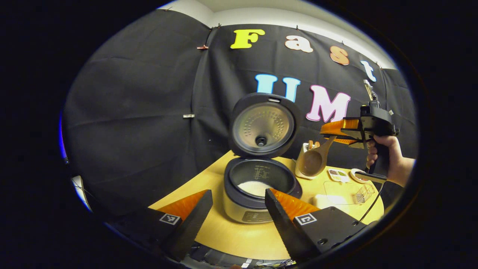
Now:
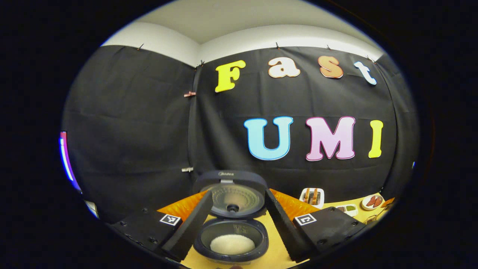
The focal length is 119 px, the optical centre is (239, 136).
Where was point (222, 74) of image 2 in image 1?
[240, 36]
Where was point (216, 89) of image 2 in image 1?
[232, 46]
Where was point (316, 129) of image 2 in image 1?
[317, 94]
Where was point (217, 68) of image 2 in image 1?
[235, 31]
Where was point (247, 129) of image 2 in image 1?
[257, 81]
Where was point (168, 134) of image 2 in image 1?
[177, 79]
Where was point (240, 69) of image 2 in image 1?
[259, 35]
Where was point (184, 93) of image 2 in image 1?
[198, 46]
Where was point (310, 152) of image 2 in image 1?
[310, 112]
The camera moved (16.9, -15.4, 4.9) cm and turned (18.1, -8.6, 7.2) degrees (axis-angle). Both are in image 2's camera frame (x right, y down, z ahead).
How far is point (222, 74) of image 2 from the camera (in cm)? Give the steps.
In image 1: (240, 36)
Lens distortion: too large to triangulate
Estimated depth ≈ 93.8 cm
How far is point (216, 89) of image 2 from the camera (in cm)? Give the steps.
In image 1: (232, 46)
Lens distortion: too large to triangulate
Estimated depth ≈ 95.7 cm
